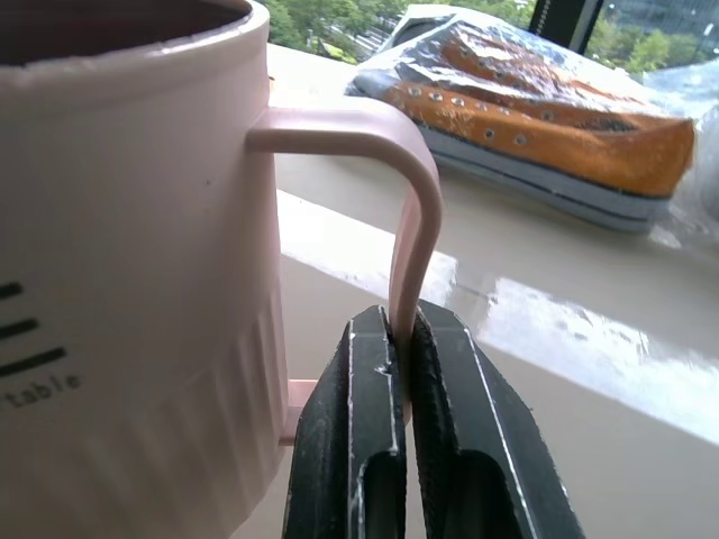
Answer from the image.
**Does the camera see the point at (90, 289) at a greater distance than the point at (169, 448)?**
No.

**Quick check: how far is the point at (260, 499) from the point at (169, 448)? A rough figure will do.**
4 cm.

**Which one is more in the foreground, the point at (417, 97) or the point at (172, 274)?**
The point at (172, 274).

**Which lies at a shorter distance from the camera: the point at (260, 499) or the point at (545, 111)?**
The point at (260, 499).

